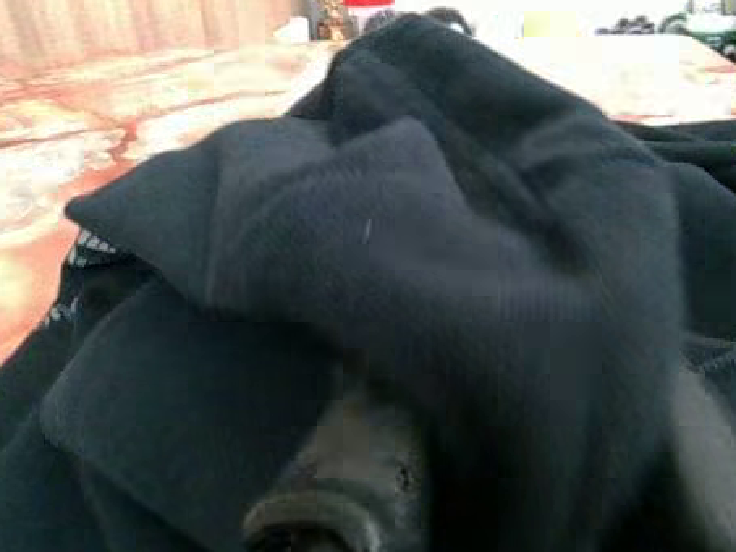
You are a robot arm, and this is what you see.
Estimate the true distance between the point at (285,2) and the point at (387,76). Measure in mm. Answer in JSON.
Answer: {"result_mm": 1249}
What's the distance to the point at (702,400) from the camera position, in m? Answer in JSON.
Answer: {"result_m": 0.059}
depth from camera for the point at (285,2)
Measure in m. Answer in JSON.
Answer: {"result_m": 1.274}
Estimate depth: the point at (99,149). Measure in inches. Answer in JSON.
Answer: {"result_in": 17.4}
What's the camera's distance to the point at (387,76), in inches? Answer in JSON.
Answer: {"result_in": 5.3}
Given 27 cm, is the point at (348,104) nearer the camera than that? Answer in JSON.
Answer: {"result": true}
